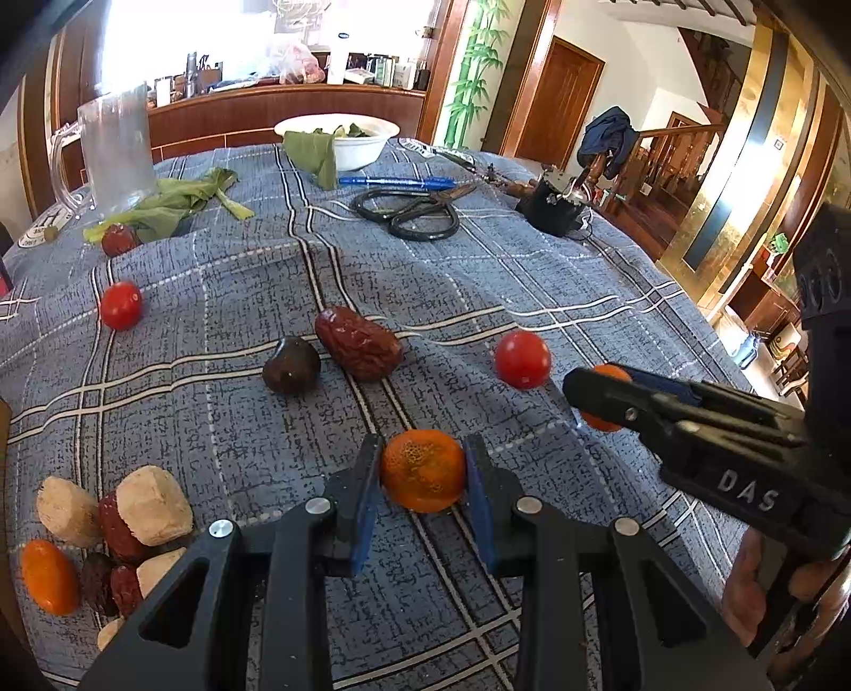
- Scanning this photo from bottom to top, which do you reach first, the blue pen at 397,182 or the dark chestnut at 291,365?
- the dark chestnut
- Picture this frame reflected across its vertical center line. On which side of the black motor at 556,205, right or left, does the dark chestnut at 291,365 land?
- right
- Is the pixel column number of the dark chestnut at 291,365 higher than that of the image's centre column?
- no
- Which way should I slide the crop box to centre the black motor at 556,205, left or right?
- right
